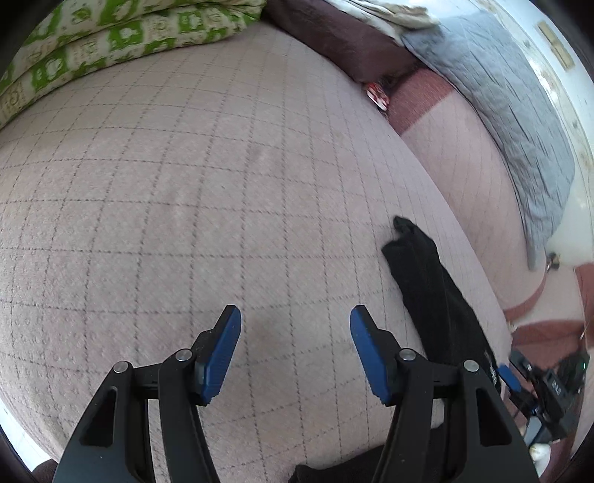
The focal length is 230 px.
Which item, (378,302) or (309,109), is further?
(309,109)

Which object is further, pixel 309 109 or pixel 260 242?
pixel 309 109

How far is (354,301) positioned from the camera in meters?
0.175

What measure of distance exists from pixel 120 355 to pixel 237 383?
0.223 ft

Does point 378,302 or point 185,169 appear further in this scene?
point 378,302

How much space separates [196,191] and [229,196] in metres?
0.023

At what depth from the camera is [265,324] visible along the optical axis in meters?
0.134

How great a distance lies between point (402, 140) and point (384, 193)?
22.1cm

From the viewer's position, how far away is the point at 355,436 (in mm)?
132

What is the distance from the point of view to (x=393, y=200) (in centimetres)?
25.9

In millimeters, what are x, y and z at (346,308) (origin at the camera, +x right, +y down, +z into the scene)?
(40, 44, 168)

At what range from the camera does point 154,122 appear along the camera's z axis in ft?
0.450

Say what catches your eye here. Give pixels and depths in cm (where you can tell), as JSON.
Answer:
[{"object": "pink quilted bed cover", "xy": [185, 185], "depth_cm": 13.7}, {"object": "grey quilted blanket", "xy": [501, 104]}, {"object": "dark maroon cushion", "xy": [342, 33]}]

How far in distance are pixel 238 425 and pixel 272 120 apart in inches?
9.88

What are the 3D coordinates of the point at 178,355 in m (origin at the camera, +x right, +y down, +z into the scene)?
(-0.043, 0.039, 0.071)

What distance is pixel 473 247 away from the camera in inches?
16.87

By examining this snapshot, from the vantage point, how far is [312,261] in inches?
6.58

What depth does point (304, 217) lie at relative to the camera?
177 millimetres
